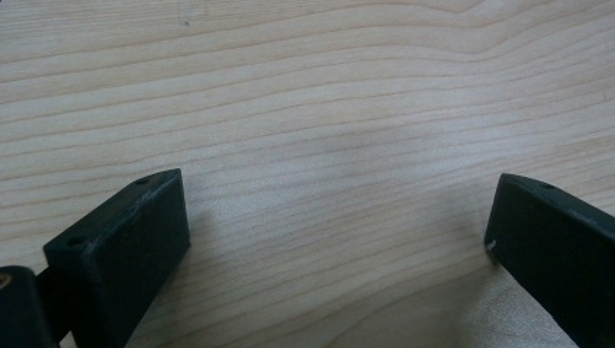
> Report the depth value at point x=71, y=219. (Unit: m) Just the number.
0.102
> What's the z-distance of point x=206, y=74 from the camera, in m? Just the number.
0.127
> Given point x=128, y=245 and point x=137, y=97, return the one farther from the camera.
point x=137, y=97
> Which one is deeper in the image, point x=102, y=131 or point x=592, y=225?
point x=102, y=131
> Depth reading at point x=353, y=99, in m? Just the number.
0.122
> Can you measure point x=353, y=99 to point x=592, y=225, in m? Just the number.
0.082
